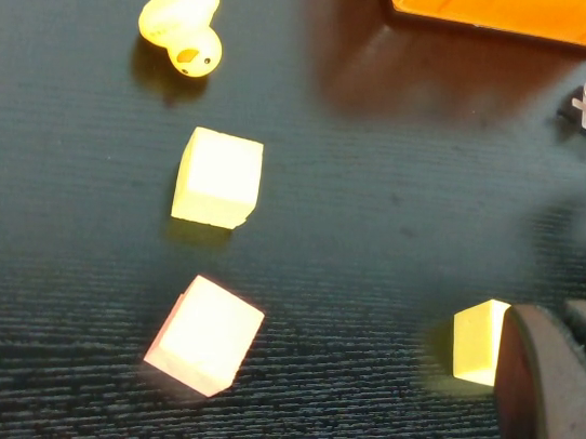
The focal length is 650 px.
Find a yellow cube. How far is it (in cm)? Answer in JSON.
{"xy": [216, 193], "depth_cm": 31.8}
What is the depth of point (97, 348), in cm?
30.5
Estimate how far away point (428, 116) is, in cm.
44.3
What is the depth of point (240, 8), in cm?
42.1
